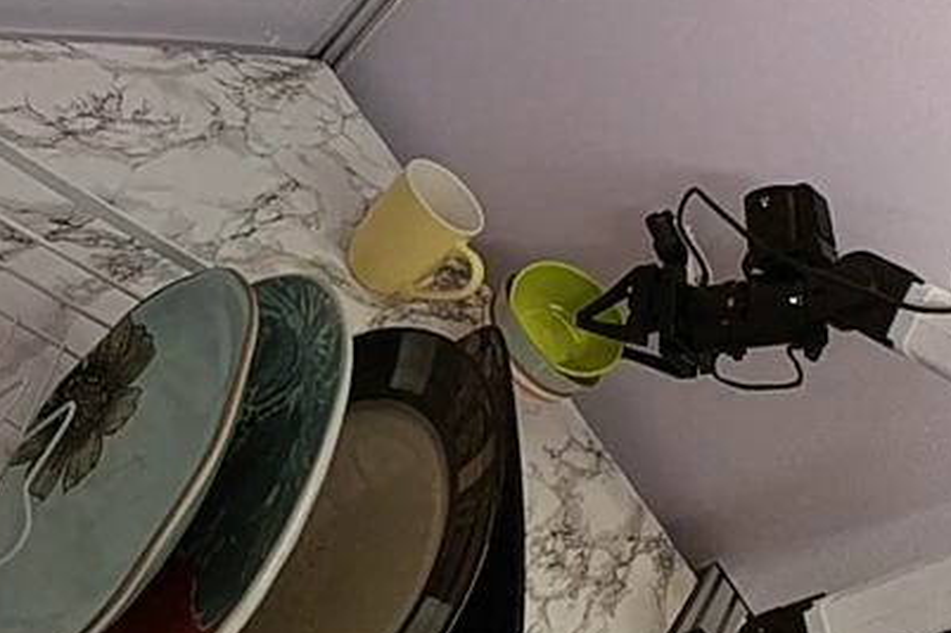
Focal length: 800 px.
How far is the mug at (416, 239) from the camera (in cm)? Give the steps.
Physical span ~ 11.6 cm
Opposite edges: (416, 160), (416, 297)
Span in pixels = 297 - 160 = 137 px
Distance = focal length * physical span / span in pixels = 800 * 11.6 / 137 = 67.7 cm
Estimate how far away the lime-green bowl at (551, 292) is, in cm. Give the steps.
Physical span ~ 11.3 cm
Opposite edges: (537, 264), (600, 375)
Span in pixels = sqrt((600 - 537)**2 + (375 - 264)**2) = 128 px
Distance = focal length * physical span / span in pixels = 800 * 11.3 / 128 = 70.6 cm
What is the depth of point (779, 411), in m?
0.73
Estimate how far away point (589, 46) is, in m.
0.77
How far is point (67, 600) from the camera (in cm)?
23.2
